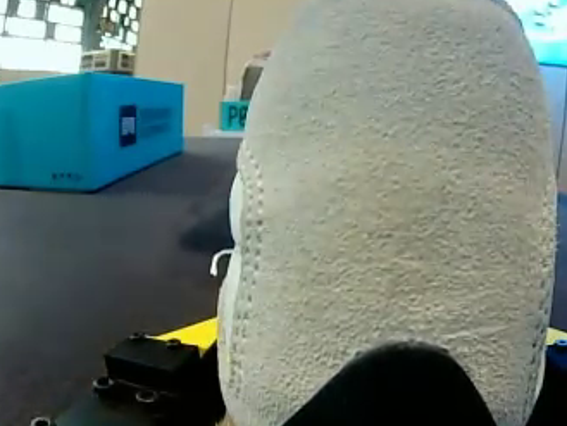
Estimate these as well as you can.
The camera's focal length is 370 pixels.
- the surface at (59,118)/the surface at (429,114) farther from lens: surface at (59,118)
- the surface at (99,59) depth estimate (centimetres): 364.8
- the surface at (242,54) distance to camera (centimetres): 234.8
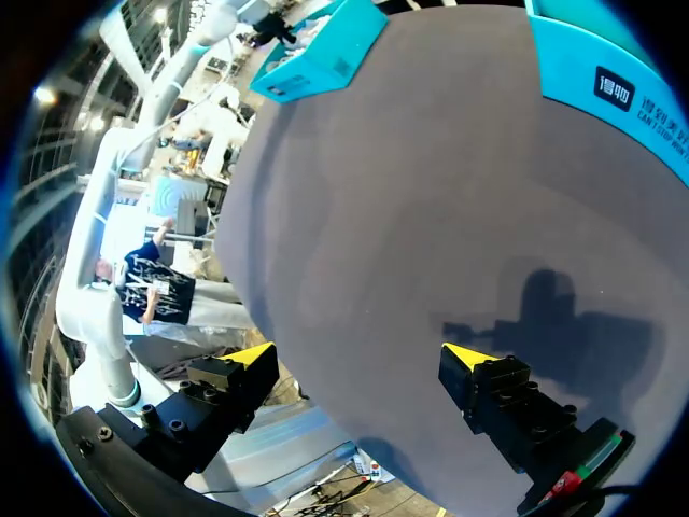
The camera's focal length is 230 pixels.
- the surface at (437,219)/the surface at (368,111) farther from lens: surface at (368,111)
- the surface at (325,212) depth estimate (centimetres): 40.4
- the surface at (289,133) distance to camera (centimetres): 53.2
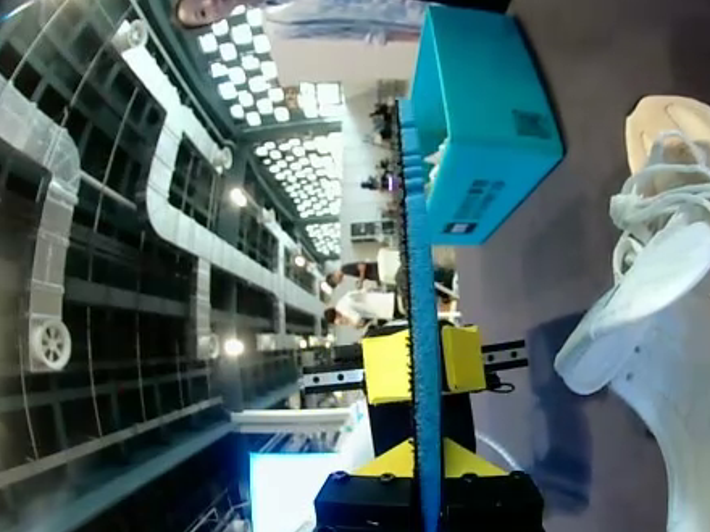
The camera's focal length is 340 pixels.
- the surface at (367,223)/the surface at (179,205) farther from lens: surface at (367,223)
- the surface at (186,105) depth estimate (centimetres): 576.2
- the surface at (176,197) distance to camera (centimetres): 596.6
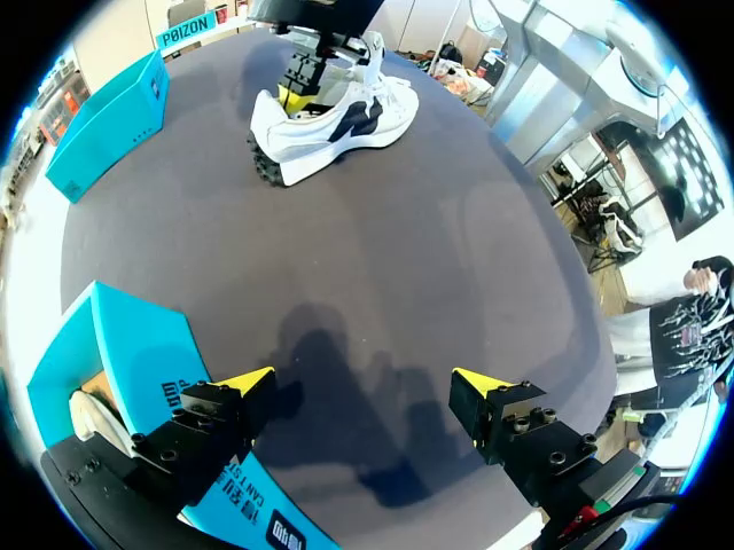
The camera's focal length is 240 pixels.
- the surface at (247,253)/the surface at (514,243) farther from lens: surface at (514,243)
- the surface at (216,235) depth estimate (centimetres): 25.4
- the surface at (372,355) distance to camera (centimetres): 24.7
